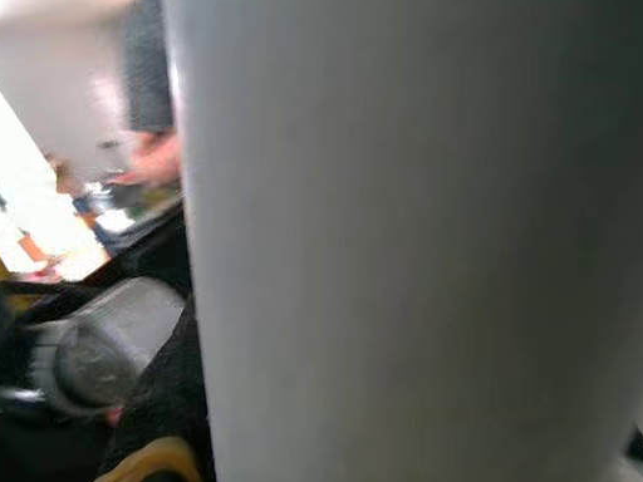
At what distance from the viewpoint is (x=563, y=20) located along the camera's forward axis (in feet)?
0.133

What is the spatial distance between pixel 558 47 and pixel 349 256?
2.5 centimetres

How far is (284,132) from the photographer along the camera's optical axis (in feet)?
0.156

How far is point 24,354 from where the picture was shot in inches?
11.61

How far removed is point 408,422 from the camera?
56 millimetres

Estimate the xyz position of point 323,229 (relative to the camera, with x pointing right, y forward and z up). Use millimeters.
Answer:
(0, 49, 1)

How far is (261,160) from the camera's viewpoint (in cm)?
5.0

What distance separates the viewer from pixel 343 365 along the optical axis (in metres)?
0.054

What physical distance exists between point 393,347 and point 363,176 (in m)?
0.018

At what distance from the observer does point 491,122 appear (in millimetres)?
43

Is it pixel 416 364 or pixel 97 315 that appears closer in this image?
pixel 416 364

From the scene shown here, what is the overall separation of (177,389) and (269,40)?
0.046 meters

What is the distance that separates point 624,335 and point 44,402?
31.8 centimetres

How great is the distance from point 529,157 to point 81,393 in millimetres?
305

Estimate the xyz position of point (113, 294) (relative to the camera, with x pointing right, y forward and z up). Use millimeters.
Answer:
(-129, 309, -33)

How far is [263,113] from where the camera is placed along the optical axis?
0.158 ft

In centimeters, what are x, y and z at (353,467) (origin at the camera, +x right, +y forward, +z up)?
(0.4, 6.0, -2.6)

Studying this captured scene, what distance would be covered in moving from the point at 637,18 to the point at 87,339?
30.1 cm

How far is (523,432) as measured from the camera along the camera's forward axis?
0.190 feet

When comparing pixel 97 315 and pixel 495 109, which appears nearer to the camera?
pixel 495 109

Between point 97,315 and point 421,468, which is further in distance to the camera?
point 97,315
